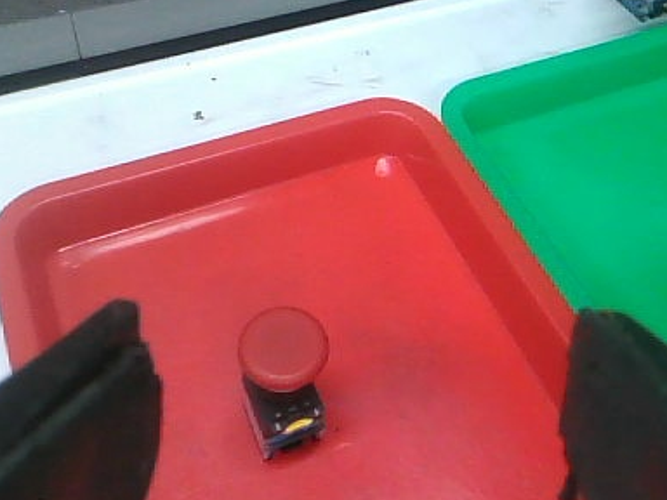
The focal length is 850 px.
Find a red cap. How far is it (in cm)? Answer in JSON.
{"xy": [285, 346], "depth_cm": 35.7}
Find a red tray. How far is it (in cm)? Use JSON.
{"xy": [350, 216], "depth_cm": 50.1}
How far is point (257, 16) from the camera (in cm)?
60.4
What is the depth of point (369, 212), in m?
0.50
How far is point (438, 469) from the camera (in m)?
0.40
